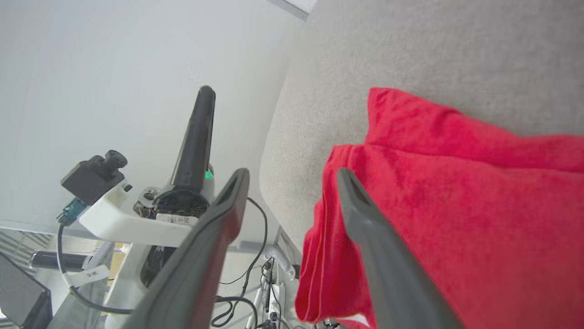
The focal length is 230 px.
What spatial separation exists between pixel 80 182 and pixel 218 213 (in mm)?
191

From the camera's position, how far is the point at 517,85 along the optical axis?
11.5 centimetres

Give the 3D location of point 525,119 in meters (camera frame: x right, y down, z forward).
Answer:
(0.120, -0.022, 0.108)

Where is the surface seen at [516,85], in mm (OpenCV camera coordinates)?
(122, -41, 115)

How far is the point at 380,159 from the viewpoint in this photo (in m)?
0.173

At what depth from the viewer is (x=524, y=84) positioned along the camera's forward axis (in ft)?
0.366

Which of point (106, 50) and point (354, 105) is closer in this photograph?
point (354, 105)

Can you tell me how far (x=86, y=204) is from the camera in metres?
0.188

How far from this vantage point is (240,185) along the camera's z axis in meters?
0.093

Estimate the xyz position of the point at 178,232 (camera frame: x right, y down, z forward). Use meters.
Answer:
(-0.090, 0.056, 0.176)

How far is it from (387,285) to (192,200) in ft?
0.560

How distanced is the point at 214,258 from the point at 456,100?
0.547 feet

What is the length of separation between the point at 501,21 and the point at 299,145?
0.795ft

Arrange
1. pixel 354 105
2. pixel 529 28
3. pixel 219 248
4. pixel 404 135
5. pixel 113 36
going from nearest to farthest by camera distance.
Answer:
pixel 219 248 → pixel 529 28 → pixel 404 135 → pixel 354 105 → pixel 113 36

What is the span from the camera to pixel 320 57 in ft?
1.134

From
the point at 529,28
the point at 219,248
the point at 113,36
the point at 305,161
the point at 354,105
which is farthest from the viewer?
the point at 113,36

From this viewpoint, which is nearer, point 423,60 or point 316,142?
point 423,60

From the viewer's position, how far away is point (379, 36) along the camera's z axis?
0.750 ft

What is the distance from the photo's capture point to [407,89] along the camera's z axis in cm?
18.0

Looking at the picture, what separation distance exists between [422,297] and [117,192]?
0.238 m

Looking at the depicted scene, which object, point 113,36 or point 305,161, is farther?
point 113,36

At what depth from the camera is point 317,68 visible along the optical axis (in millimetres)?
340

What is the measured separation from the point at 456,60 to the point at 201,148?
0.205 metres
